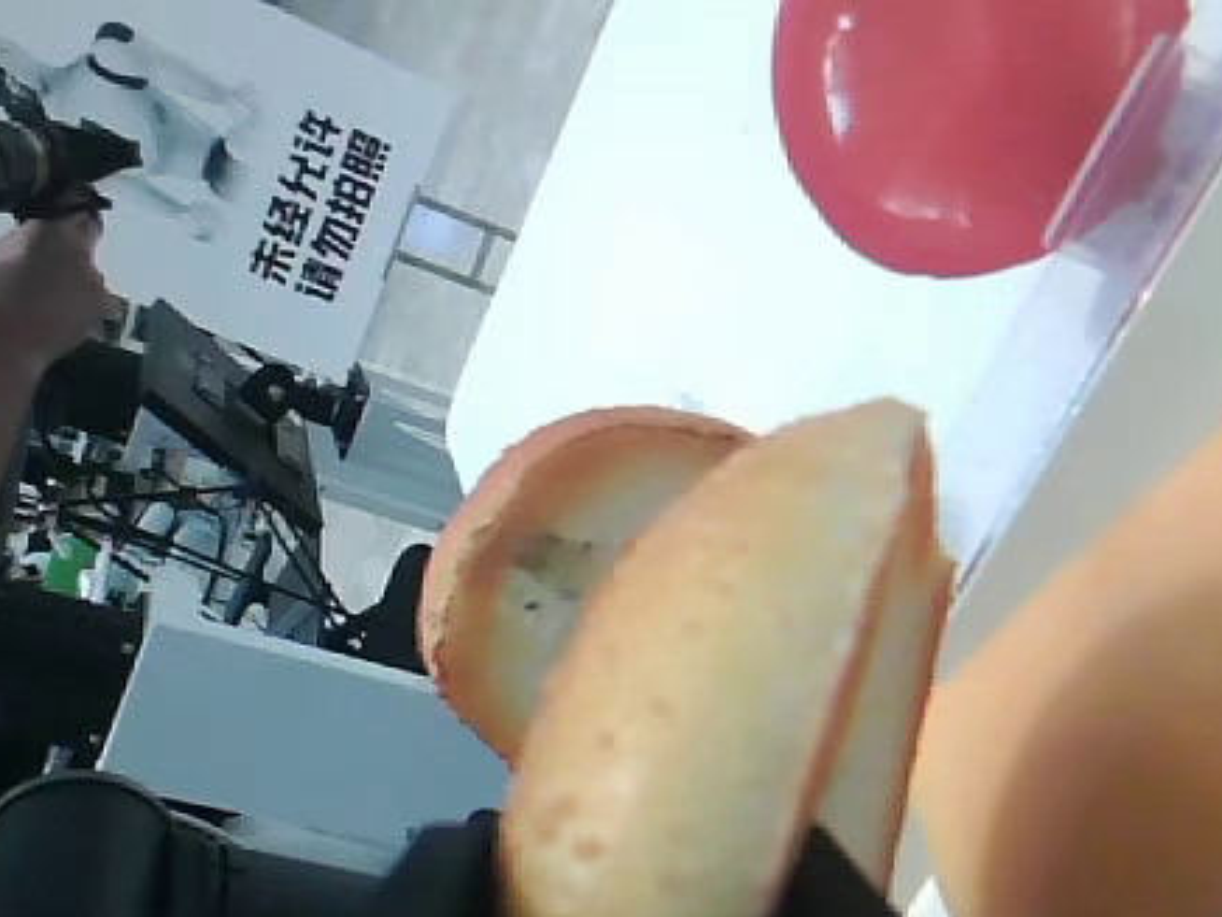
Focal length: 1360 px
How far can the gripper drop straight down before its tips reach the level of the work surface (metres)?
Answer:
0.129 m
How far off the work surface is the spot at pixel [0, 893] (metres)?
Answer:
0.152 m
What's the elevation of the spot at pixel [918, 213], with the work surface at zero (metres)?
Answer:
0.051 m
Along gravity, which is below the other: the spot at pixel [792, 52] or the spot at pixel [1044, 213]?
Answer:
The spot at pixel [1044, 213]
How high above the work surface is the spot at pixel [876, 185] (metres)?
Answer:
0.060 m
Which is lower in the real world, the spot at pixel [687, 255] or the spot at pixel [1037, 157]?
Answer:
The spot at pixel [687, 255]
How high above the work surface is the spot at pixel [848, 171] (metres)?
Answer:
0.066 m
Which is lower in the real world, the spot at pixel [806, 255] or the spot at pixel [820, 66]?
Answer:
The spot at pixel [806, 255]
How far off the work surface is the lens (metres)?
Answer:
0.187 m
